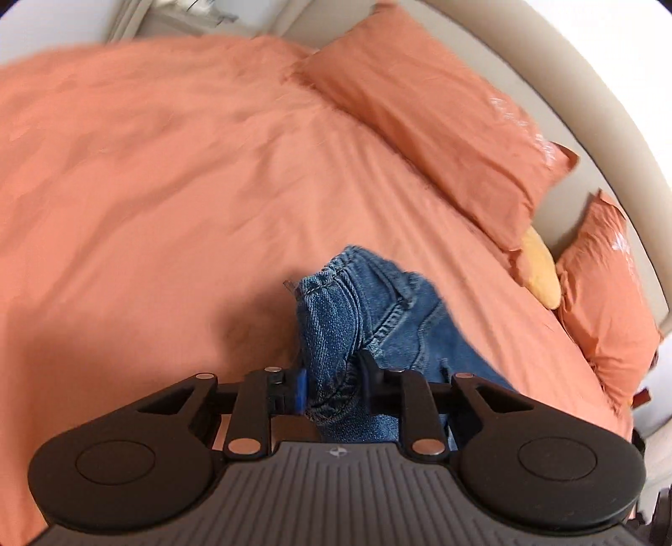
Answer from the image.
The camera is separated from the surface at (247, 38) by 25 in.
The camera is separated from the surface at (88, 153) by 8 in.
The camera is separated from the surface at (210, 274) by 9 in.
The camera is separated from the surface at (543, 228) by 32 in.
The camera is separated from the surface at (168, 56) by 15 in.
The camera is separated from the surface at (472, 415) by 3 in.
